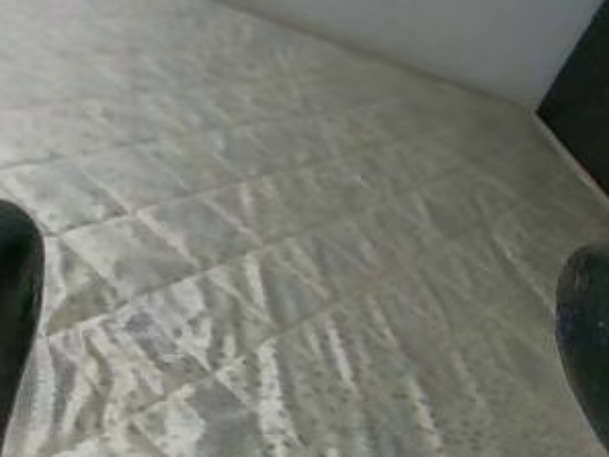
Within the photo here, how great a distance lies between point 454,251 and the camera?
1046 mm

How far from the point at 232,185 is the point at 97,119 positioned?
6.66 inches

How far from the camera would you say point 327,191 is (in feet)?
3.36

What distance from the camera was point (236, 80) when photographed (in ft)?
3.90

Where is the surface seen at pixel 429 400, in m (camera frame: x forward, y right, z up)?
(0.772, 0.113, -0.157)

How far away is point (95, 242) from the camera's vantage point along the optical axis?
741mm

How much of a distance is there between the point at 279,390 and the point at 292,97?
632 millimetres

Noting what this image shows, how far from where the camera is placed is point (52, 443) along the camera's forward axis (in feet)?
1.80

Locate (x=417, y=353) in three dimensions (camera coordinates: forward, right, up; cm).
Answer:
(82.5, 10.9, -12.2)

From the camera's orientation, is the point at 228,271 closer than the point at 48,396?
No

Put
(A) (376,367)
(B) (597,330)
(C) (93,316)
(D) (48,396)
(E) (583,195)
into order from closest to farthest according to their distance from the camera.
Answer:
(B) (597,330)
(D) (48,396)
(C) (93,316)
(A) (376,367)
(E) (583,195)

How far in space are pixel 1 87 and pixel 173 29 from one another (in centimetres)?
40.2

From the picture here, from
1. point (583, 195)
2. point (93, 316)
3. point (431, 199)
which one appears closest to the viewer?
point (93, 316)

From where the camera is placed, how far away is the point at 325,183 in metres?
1.04

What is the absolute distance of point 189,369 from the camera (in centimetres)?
66.4

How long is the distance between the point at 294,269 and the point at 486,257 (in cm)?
32.8

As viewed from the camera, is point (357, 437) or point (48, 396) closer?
point (48, 396)

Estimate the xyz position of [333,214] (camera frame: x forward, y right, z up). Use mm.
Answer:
(987, 33, 17)

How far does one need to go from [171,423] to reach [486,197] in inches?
29.38

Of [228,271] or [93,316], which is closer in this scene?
[93,316]

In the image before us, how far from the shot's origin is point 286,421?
66.4 centimetres

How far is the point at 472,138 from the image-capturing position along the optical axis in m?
1.42

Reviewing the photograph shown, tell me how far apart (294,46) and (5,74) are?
1.996 feet
